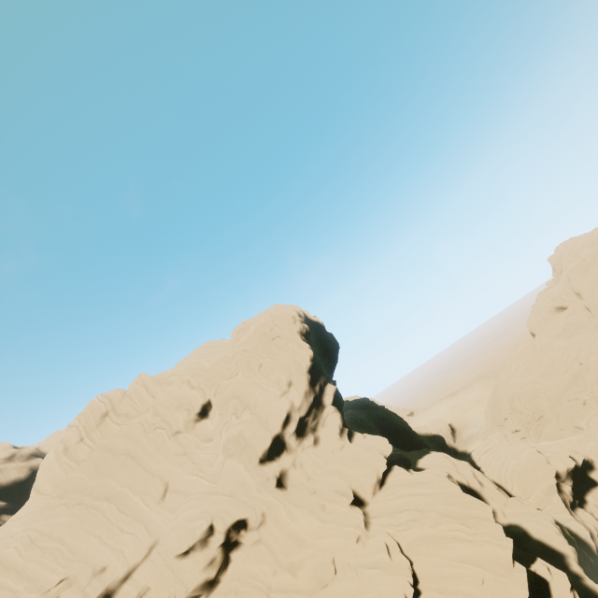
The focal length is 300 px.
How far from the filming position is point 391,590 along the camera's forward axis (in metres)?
17.2

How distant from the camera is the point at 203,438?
30.6 meters

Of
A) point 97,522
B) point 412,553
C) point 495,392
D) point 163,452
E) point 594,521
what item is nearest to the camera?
point 412,553

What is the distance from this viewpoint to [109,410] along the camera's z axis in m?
35.9

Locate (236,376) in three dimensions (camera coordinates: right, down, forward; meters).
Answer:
(-6.46, 8.02, 31.11)

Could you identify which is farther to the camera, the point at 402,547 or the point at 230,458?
the point at 230,458

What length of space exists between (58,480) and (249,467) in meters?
21.4

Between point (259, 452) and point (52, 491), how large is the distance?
21.1 meters

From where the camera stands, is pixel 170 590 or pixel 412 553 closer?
pixel 412 553

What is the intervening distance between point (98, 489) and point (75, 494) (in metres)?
2.23

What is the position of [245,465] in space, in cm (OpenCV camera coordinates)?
(-452, 1402, 2514)

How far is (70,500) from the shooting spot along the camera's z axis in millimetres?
26891

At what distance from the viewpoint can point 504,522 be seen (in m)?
27.6

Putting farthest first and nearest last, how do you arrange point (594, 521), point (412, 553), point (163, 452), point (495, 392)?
point (495, 392) > point (594, 521) > point (163, 452) > point (412, 553)

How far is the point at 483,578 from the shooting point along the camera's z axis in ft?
55.7

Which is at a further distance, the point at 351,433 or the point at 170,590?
the point at 351,433

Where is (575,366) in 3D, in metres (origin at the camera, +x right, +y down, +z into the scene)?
(54.19, 13.30, 58.69)

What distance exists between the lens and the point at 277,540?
2245 cm

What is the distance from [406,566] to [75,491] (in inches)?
1133

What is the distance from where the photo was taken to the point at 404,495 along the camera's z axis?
23.2 meters

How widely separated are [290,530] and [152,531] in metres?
11.1

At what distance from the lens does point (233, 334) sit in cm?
4078

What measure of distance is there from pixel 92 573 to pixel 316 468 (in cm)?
1757
